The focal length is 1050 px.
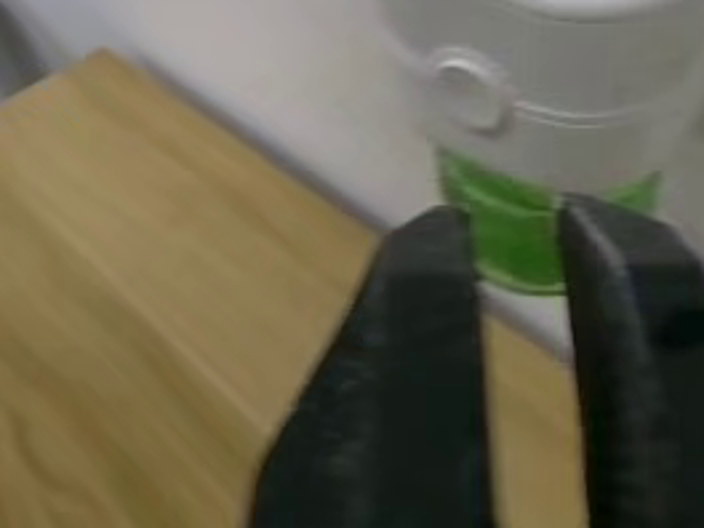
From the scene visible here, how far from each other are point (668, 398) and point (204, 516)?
342mm

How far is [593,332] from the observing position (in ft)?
0.267

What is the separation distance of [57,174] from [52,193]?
0.017 m

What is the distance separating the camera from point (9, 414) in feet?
1.484

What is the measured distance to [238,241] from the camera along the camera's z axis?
0.502 metres

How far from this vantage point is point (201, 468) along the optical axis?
1.344 feet

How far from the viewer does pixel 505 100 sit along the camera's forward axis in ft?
0.587

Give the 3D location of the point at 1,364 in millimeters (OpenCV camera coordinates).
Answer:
(-151, 42, 474)

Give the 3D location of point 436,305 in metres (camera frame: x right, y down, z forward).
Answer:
(0.006, 0.003, 0.078)

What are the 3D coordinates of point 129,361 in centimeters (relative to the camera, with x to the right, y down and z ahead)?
(-9.3, 4.0, 45.8)

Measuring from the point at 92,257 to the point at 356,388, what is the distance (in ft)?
1.497

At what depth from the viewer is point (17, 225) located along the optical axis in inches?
21.40

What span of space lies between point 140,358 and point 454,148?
0.289m

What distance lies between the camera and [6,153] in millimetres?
596

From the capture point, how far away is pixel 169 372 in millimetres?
448

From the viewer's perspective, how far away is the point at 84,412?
1.454 ft
